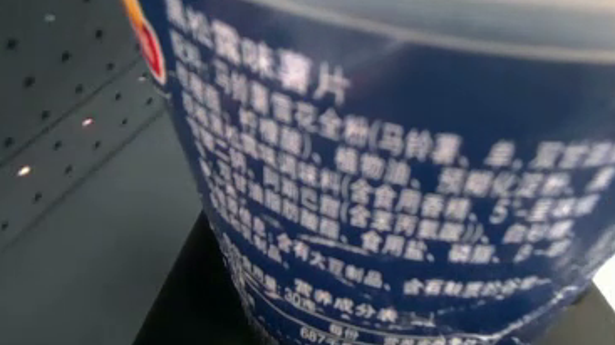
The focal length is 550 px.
Seen from the camera, the spot at pixel (141, 240) lies at a depth of 33.7 centimetres.
The distance from the camera to the spot at pixel (89, 133) is 35.3 centimetres.
In this image, the depth of the spot at pixel (151, 141) is roughly 38.9 centimetres.
From where the picture was taken, the spot at pixel (151, 221) is about 34.5 centimetres away.
The image puts the spot at pixel (9, 4) at a depth of 26.1 centimetres.
The scene depth at the spot at pixel (2, 257) is 32.7 centimetres.
The spot at pixel (79, 243) is at a depth of 33.5 centimetres.
